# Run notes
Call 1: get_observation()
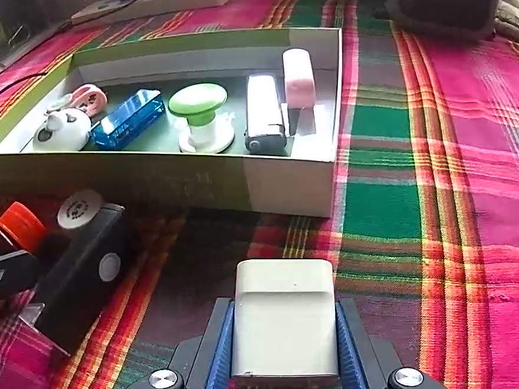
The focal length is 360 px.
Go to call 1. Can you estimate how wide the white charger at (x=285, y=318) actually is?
3.1 cm
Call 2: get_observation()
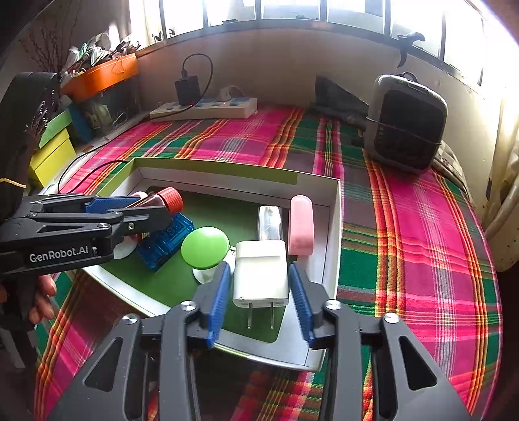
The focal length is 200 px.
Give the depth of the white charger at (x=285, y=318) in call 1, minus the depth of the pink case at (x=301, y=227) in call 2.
-3.5 cm
